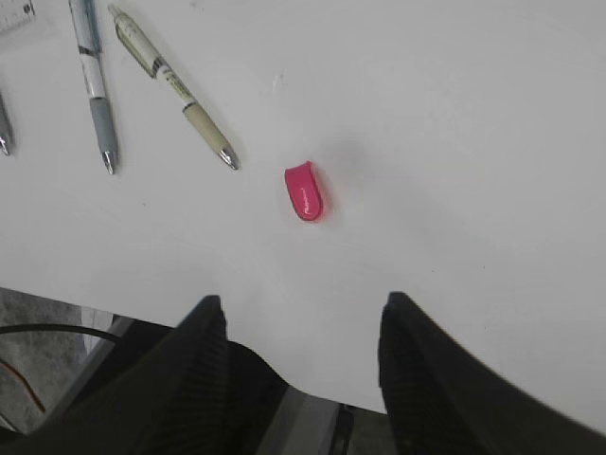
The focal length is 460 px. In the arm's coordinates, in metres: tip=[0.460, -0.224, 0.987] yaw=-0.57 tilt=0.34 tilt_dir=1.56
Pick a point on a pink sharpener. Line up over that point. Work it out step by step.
Pink sharpener: at (305, 191)
Spot straight below the gripper: (349, 207)
Offset right in the picture ≈ -0.025 m
Offset up in the picture ≈ 0.013 m
Picture right, in the arm's axes = (cos(yaw), sin(yaw)) = (cos(-0.57), sin(-0.57)) = (0.842, -0.540)
Picture up, in the arm's axes = (-sin(yaw), cos(yaw)) = (0.540, 0.842)
Move = offset right × picture right + offset up × picture up = -0.025 × (0.842, -0.540) + 0.013 × (0.540, 0.842) = (-0.014, 0.024) m
Target = tip + move = (0.460, -0.224) + (-0.014, 0.024) = (0.446, -0.200) m
Distance to move = √((-0.014)² + 0.024²) = 0.028 m
Lined up before the move (within 0.02 m)? 0.028 ≥ 0.02, so no
